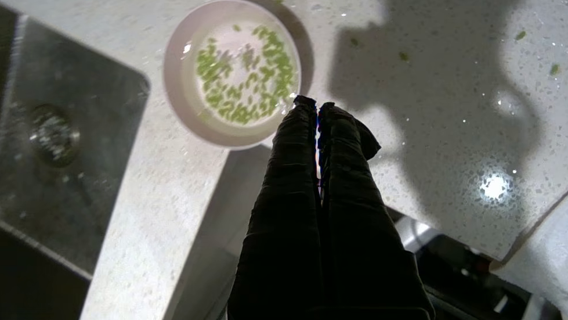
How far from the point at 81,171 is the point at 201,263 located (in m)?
0.381

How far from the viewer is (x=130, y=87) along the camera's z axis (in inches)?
24.71

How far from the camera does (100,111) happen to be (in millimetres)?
656

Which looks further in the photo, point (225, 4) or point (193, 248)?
point (193, 248)

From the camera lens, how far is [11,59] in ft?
2.153

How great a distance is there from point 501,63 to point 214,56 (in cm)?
24.6

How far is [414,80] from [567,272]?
207mm

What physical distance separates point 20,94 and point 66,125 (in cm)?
10.9

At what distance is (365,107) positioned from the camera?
33.9 centimetres

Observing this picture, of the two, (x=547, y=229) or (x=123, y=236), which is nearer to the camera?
(x=547, y=229)

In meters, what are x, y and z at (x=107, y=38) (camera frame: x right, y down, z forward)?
(-0.183, -0.126, 0.382)

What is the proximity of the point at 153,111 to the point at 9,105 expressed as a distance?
491 millimetres

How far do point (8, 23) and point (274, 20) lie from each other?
563 millimetres

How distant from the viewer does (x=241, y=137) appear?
1.153ft

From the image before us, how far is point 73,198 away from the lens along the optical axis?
71.5 centimetres

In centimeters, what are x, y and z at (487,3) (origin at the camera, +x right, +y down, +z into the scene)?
(16.4, -12.6, 29.9)

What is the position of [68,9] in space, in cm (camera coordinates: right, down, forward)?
(-22.6, -15.8, 38.5)

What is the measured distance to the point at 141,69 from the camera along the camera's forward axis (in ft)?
1.249

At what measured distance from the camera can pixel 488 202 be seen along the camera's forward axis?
333mm

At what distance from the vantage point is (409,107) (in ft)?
1.085

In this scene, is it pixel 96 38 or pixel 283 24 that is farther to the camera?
pixel 96 38
